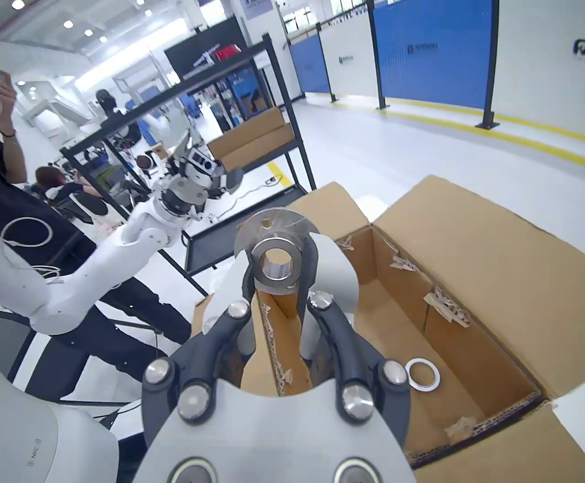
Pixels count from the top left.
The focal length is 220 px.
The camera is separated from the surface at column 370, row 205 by 66.5cm.
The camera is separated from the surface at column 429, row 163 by 167.8cm.
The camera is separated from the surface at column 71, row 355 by 83.7cm.
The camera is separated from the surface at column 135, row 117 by 67.4cm.
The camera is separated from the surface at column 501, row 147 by 150.5cm.
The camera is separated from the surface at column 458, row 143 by 171.8cm.
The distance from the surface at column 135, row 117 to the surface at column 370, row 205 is 78.9cm.
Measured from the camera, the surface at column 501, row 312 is 21.4cm away.
